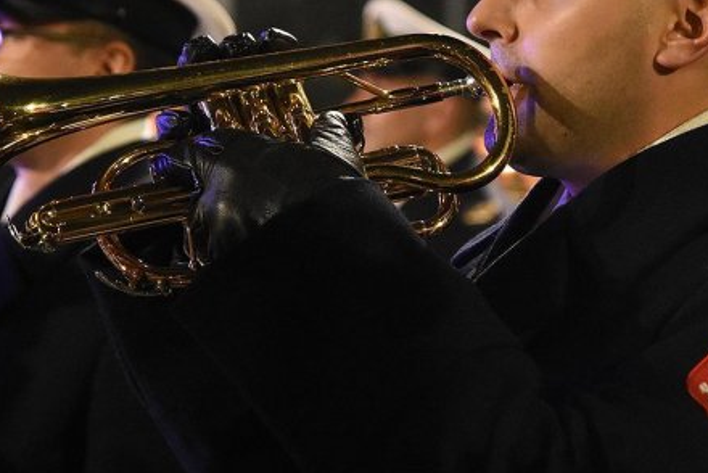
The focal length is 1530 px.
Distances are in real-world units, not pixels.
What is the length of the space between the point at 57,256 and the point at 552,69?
1166mm

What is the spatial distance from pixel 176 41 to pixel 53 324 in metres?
0.72

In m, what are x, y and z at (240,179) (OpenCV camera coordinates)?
(-0.11, -0.05, 1.43)

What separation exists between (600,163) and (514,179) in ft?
9.68

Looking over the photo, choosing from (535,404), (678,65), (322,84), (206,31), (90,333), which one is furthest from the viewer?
(322,84)

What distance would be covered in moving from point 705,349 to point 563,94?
0.34 m

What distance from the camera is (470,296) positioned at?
4.63 ft

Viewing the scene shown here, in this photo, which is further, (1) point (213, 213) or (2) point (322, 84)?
(2) point (322, 84)

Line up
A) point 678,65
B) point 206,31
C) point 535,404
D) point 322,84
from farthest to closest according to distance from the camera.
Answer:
point 322,84 > point 206,31 > point 678,65 > point 535,404

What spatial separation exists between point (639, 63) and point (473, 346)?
0.44 metres

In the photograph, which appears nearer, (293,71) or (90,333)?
(293,71)

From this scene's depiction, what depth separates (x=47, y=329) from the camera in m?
2.49

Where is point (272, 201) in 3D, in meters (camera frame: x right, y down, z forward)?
(-0.07, -0.03, 1.41)

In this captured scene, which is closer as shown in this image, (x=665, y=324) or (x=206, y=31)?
(x=665, y=324)

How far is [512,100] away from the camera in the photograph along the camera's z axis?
165 cm

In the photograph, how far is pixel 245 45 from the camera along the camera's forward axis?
5.41 ft

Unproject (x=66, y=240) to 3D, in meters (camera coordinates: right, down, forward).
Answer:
(-0.30, 0.00, 1.59)

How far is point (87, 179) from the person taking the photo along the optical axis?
2.68m

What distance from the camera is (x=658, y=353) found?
147 centimetres

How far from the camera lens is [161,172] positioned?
1.58 m

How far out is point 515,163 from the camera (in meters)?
1.69

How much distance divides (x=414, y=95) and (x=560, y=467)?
0.68m

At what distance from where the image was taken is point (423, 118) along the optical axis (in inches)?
175
